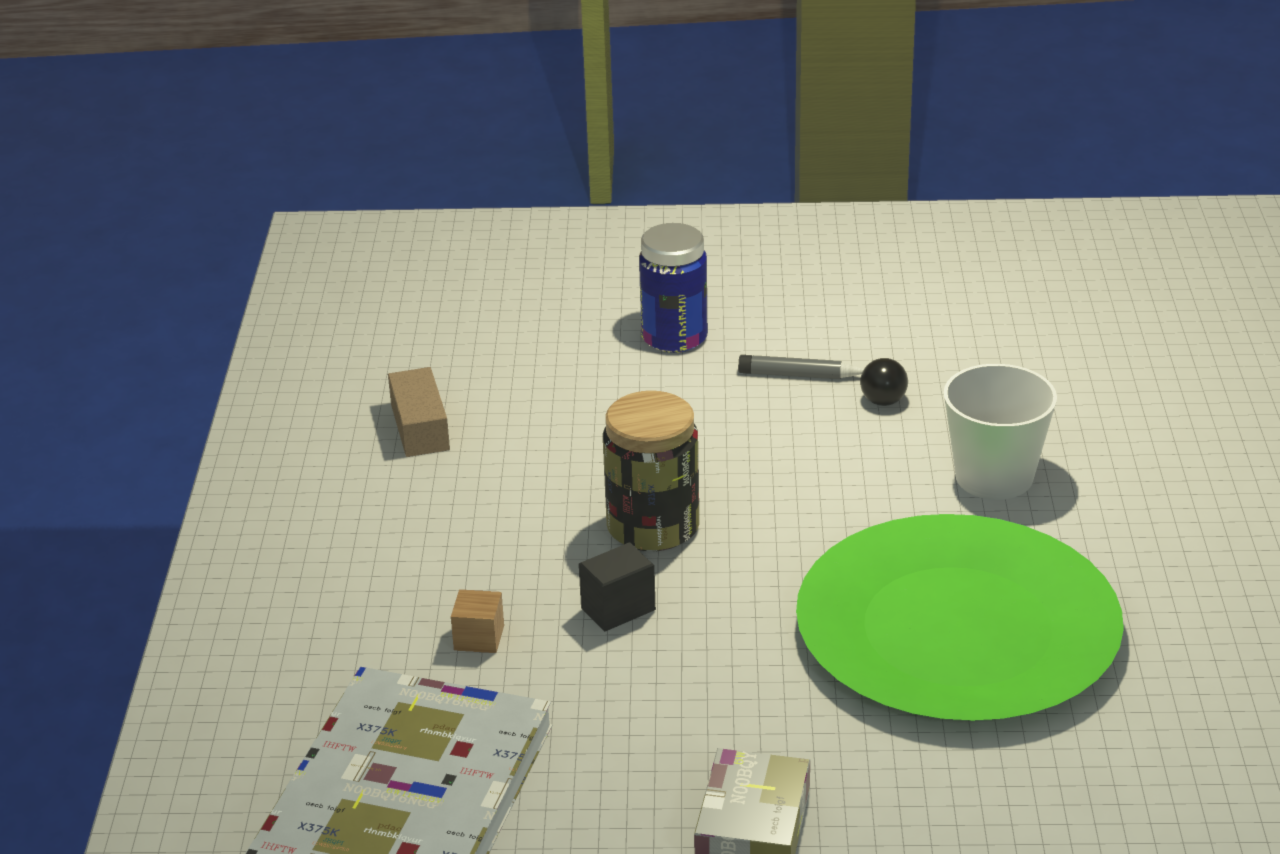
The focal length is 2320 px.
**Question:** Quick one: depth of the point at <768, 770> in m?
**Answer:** 1.61 m

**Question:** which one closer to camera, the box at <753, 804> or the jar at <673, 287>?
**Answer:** The box

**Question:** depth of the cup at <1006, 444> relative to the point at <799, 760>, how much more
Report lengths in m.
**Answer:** 0.25 m

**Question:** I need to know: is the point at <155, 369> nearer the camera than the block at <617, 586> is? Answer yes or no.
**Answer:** No

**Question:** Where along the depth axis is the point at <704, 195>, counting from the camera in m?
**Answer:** 3.62 m

